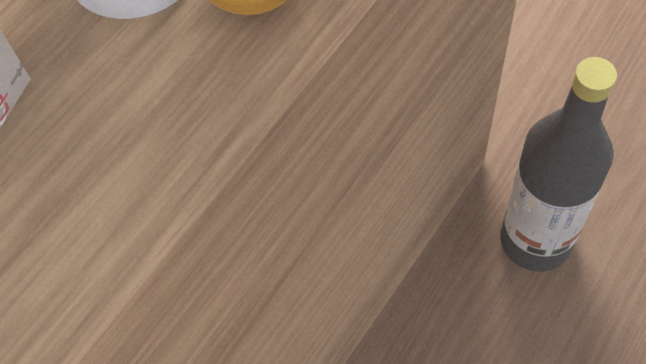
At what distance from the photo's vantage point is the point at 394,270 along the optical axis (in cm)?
86.5

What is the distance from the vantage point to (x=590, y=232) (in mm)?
933

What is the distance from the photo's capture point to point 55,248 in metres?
0.419

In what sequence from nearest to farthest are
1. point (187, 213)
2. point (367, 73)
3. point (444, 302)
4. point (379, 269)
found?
point (187, 213), point (367, 73), point (379, 269), point (444, 302)

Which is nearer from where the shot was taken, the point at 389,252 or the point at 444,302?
the point at 389,252

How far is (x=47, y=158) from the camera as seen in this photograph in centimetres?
44.2

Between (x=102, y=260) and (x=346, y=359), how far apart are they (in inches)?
19.83

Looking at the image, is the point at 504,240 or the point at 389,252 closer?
the point at 389,252

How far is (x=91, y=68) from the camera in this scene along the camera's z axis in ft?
1.531

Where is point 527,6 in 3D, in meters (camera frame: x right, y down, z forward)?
(0.249, -0.214, 1.077)

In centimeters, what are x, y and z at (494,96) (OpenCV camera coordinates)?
(16.5, -8.2, 85.3)

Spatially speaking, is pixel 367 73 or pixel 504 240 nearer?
pixel 367 73

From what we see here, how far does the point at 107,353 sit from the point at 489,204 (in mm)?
614

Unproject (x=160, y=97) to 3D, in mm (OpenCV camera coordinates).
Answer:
(-84, -44, 456)

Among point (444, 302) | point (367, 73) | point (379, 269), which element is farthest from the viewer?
point (444, 302)

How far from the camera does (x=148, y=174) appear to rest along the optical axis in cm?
43.5

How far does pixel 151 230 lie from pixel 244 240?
78 millimetres

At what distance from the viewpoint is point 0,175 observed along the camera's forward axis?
17.31 inches

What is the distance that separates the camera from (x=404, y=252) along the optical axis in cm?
86.3

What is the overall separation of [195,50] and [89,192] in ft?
0.311

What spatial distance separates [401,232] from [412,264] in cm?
12.5

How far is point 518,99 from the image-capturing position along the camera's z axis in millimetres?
1016

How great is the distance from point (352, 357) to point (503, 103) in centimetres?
34.3
